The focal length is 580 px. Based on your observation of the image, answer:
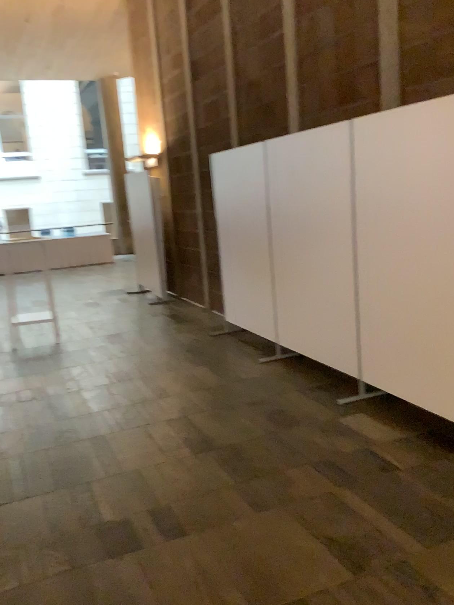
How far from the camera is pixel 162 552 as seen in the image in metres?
2.53

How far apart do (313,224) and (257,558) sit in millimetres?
2583

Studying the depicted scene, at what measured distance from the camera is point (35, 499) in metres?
3.09

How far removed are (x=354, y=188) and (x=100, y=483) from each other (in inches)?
95.1

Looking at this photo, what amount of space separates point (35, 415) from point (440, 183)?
3.19 metres

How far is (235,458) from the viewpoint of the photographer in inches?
132

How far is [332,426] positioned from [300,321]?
1274 millimetres

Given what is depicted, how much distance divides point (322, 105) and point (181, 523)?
321cm

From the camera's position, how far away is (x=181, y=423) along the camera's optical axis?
3928 millimetres

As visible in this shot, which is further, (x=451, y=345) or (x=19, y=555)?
(x=451, y=345)

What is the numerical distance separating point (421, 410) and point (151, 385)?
2135 mm

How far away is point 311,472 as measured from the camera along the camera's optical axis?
3.13 metres

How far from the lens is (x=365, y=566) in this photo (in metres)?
2.34

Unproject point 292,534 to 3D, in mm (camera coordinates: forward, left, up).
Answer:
(2588, -291, -1035)

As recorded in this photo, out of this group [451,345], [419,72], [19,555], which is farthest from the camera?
[419,72]

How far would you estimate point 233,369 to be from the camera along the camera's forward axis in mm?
5005

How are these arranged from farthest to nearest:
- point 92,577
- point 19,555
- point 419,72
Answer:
point 419,72, point 19,555, point 92,577

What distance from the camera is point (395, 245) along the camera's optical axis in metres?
3.52

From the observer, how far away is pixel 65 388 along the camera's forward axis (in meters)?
4.81

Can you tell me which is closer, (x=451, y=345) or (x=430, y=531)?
(x=430, y=531)

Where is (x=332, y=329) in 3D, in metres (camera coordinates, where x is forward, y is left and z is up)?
(4.35, -0.80, -0.20)

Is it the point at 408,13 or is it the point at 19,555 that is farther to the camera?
the point at 408,13

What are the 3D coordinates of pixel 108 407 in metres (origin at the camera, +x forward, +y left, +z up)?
(4.33, 0.89, -0.79)
